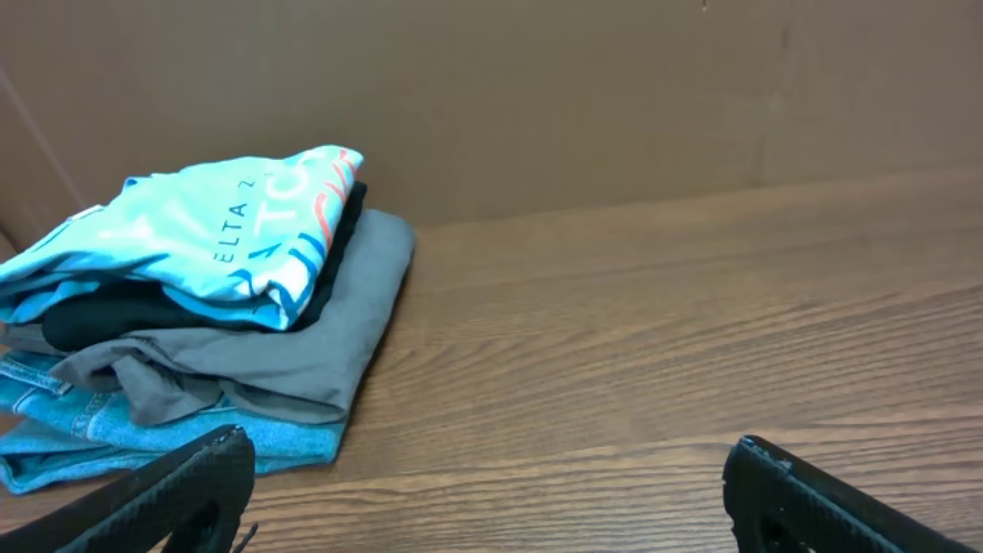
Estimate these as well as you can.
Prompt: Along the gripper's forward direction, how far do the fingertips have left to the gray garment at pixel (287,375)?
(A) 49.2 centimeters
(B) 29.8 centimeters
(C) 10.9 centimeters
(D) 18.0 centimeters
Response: D

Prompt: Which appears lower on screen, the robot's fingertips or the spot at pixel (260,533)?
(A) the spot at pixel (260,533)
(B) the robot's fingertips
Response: A

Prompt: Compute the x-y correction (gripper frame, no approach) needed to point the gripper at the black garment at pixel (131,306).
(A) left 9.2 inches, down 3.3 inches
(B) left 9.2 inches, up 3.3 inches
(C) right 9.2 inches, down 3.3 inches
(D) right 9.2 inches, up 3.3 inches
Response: A

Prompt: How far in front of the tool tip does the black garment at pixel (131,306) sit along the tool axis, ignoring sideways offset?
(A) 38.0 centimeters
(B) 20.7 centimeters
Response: B

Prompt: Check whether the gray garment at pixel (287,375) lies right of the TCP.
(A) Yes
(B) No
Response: B

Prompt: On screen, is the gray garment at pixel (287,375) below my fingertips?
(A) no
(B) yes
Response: A

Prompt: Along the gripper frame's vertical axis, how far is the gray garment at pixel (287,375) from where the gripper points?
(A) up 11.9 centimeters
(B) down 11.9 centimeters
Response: B

